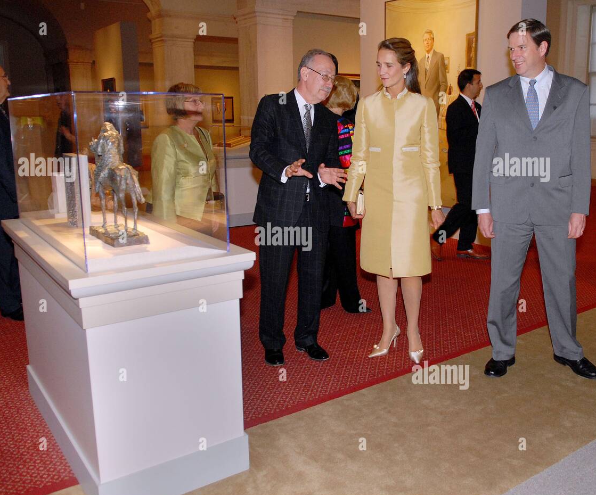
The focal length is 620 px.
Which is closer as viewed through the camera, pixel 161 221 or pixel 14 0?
pixel 161 221

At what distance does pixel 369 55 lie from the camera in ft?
26.2

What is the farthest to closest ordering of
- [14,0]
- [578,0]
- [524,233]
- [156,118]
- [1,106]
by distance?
[14,0] > [578,0] > [1,106] > [524,233] > [156,118]

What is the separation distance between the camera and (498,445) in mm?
2805

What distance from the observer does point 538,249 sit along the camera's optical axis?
3557 millimetres

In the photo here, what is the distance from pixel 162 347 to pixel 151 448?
40 cm

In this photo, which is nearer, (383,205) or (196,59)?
(383,205)

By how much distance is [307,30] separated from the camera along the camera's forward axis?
553 inches

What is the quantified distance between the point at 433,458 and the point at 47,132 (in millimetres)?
2180

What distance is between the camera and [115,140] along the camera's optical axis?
232 cm

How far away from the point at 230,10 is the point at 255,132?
11414 mm

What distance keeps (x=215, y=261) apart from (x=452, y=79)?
17.9 feet

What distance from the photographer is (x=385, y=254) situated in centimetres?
354

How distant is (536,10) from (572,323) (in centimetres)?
410

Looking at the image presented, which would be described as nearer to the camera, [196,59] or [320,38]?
[320,38]

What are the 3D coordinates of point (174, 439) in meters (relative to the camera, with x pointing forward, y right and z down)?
(2.42, -0.48, 0.76)

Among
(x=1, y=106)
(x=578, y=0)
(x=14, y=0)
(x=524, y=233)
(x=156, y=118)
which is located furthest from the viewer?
(x=14, y=0)

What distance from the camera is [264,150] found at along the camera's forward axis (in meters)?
3.43

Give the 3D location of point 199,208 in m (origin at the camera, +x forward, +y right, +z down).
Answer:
(2.56, -0.40, -0.16)

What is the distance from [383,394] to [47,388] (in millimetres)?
1728

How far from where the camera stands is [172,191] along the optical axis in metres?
2.55

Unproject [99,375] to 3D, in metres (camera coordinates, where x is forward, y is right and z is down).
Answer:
(2.20, -0.71, 0.46)

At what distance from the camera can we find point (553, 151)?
10.8ft
